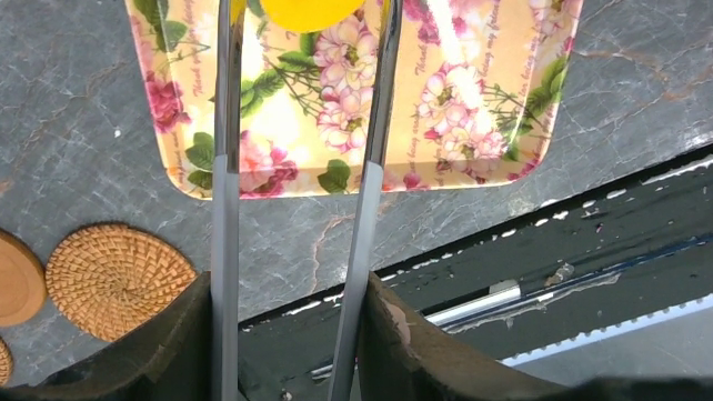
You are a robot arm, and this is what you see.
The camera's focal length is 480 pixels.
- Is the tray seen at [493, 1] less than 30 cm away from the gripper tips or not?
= Yep
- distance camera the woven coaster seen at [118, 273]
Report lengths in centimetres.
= 32.5
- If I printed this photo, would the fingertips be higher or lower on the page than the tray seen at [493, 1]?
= Lower
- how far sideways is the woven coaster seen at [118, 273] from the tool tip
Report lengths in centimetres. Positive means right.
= -11.7
